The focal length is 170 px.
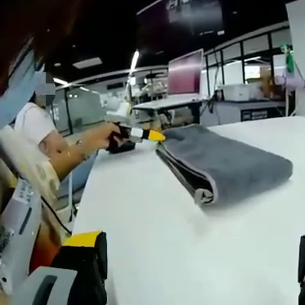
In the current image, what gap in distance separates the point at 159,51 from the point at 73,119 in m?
6.055

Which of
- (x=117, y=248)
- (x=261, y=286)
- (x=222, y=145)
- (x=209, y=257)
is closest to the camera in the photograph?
(x=261, y=286)

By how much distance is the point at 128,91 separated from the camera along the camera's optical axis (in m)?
6.110

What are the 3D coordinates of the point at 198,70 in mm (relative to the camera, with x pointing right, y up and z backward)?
(196, 389, -733)

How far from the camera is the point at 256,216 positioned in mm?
188

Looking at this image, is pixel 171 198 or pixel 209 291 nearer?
pixel 209 291

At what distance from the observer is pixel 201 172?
248 mm

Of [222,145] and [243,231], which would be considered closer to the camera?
[243,231]

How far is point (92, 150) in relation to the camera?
1.588 feet

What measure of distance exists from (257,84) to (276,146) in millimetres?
2493

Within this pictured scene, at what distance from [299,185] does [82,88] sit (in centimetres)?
681.7

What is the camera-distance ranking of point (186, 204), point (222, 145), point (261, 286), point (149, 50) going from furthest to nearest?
point (149, 50)
point (222, 145)
point (186, 204)
point (261, 286)

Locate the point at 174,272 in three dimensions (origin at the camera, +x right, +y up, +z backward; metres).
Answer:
(0.015, -0.121, -0.146)

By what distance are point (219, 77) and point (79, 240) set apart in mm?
5908

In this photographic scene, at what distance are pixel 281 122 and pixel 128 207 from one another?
836mm

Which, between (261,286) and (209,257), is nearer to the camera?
(261,286)

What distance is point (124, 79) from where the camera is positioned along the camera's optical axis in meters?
5.995

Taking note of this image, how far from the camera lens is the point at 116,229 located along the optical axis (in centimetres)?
23.0

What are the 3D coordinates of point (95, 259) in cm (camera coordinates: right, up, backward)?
(-3.5, -5.6, -7.8)

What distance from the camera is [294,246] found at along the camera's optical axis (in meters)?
0.121

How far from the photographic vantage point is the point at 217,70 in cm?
498.2

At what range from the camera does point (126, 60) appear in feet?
17.360

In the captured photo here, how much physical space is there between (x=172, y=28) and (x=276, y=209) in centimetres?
91.1
